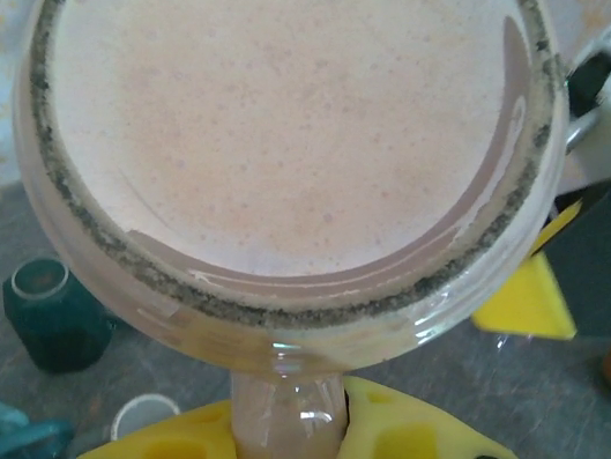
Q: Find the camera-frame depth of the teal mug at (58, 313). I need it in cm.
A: I'd say 38.3 cm.
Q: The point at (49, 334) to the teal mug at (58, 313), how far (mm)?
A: 25 mm or so.
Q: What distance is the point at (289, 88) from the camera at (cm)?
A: 5.8 cm from the camera.
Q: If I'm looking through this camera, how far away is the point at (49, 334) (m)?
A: I'd say 0.390 m.
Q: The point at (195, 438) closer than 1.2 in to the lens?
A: no
